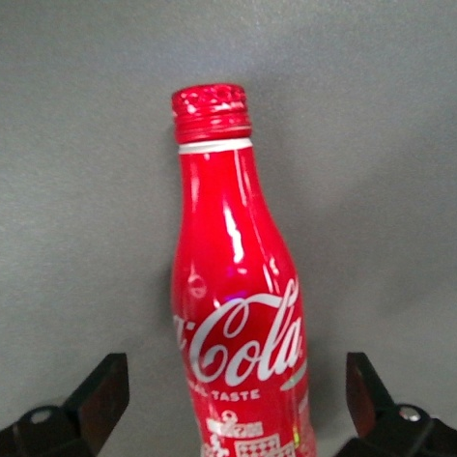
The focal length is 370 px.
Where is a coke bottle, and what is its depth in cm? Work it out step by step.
Location: (238, 329)
Opposite edges: (172, 282), (296, 271)
Apparent span = sqrt((296 - 172)^2 + (282 - 271)^2) = 124 px
Physical span ≈ 4.2 cm
Depth = focal length * physical span / apparent span = 370 * 4.2 / 124 = 12.5 cm
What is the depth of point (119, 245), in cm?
16.2
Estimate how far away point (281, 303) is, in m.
0.118
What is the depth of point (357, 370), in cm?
12.2
